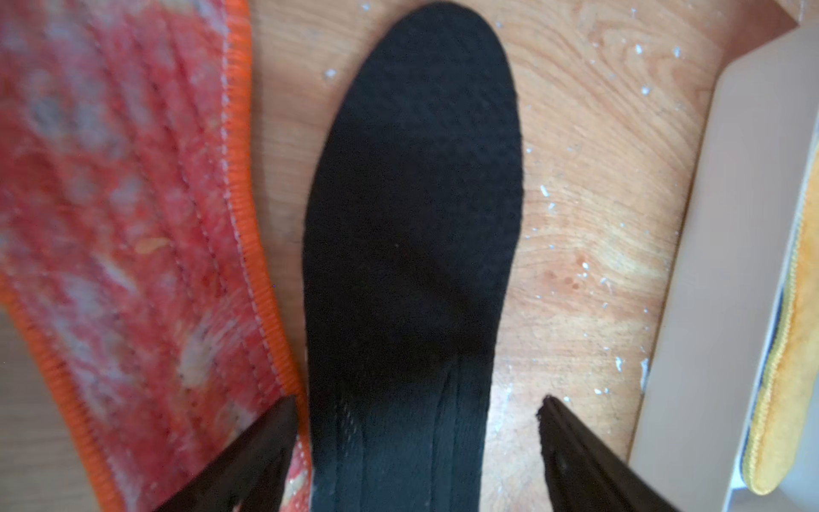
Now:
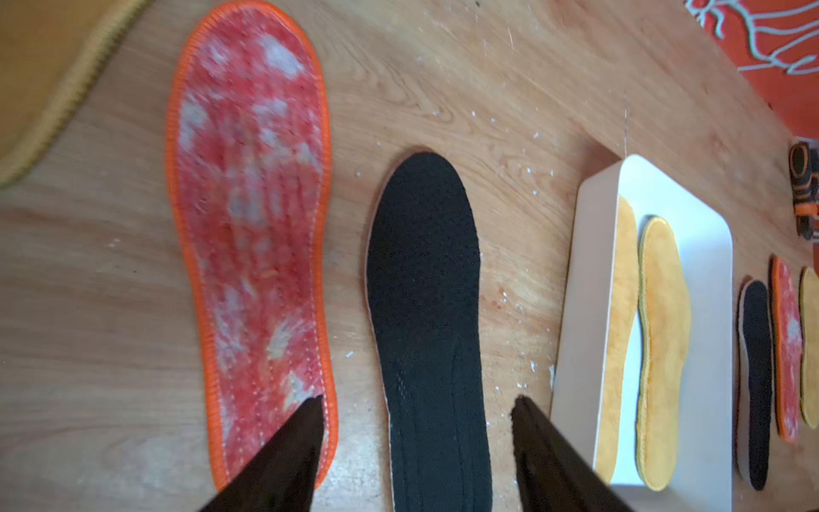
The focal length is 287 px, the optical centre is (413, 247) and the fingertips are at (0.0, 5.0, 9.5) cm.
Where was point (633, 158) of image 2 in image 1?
out of view
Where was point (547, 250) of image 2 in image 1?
[656, 190]
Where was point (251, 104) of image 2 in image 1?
out of view
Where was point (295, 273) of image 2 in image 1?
[206, 239]
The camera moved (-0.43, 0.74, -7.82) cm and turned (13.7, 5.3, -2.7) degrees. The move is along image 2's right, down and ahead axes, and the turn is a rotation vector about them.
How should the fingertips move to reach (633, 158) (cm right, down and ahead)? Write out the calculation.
In image 1: out of view, so can't triangulate
Depth by eye ≈ 23.2 cm
Right of the camera ≈ 17.8 cm
Down from the camera ≈ -6.8 cm
Offset = (right, down, depth) − fingertips = (17.8, -6.8, 23.2) − (0.0, 5.0, 9.5) = (17.8, -11.8, 13.7) cm
Would the fingertips close on that exact spot? no
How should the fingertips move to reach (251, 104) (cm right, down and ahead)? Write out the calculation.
In image 1: out of view, so can't triangulate
Depth by eye ≈ 14.8 cm
Right of the camera ≈ -8.4 cm
Down from the camera ≈ -6.9 cm
Offset = (right, down, depth) − fingertips = (-8.4, -6.9, 14.8) − (0.0, 5.0, 9.5) = (-8.4, -11.9, 5.3) cm
Would the fingertips close on that exact spot? no
